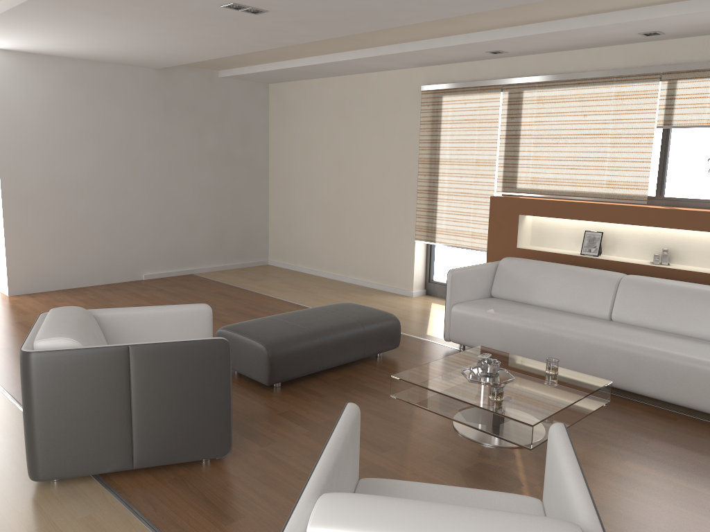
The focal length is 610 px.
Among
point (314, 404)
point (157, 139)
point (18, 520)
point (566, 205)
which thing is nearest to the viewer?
point (18, 520)

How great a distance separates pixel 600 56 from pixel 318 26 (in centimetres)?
241

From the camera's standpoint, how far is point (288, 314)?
467 cm

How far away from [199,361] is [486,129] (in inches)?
163

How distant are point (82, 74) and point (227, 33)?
255cm

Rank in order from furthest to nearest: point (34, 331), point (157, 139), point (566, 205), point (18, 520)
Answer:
point (157, 139) → point (566, 205) → point (34, 331) → point (18, 520)

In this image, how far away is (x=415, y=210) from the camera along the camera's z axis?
6818 mm

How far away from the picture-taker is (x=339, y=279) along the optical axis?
779cm

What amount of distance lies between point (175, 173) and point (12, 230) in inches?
77.2

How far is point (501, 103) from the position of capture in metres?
6.20

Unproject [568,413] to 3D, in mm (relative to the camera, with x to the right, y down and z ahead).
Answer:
(1162, 807, 3353)

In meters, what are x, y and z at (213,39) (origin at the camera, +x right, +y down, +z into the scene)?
(-1.22, -1.96, 5.31)

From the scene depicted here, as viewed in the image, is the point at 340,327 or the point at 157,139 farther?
the point at 157,139

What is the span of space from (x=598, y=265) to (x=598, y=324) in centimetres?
97

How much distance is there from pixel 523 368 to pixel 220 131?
5.63 metres

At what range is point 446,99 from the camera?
6.36m

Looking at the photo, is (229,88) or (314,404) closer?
(314,404)

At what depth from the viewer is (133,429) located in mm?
2861

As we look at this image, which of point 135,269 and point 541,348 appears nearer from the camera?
point 541,348

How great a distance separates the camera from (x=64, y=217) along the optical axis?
677 cm

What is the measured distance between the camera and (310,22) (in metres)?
4.55

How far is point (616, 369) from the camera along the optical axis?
160 inches

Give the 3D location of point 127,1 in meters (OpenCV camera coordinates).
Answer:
(-1.51, -1.75, 4.08)
